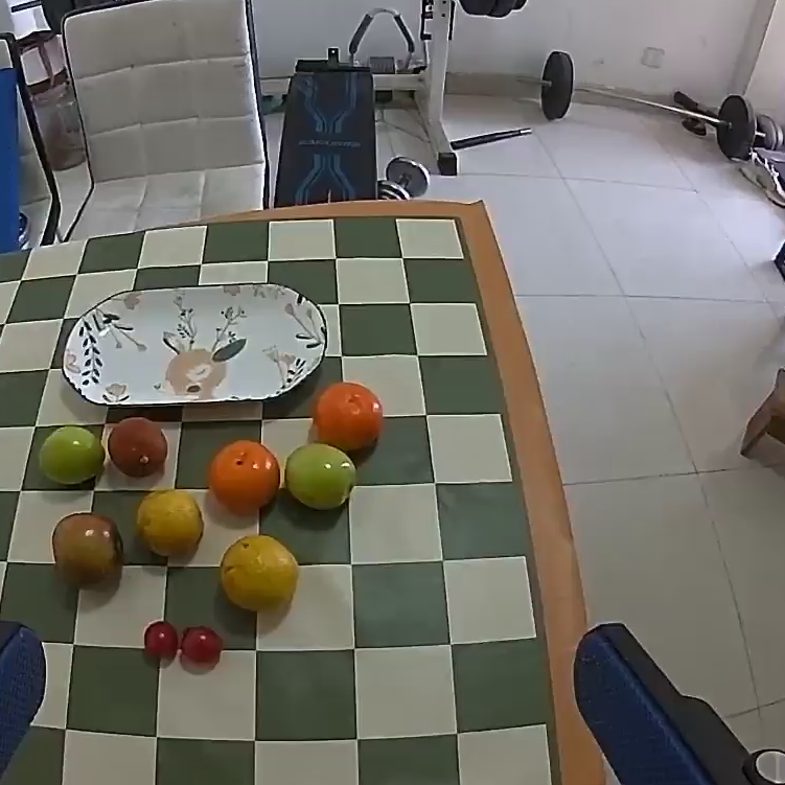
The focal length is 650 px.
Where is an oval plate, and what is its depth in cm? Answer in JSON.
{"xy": [192, 344], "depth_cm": 67.2}
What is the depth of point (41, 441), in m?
0.62
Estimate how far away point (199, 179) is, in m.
1.33
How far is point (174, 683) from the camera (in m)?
0.50
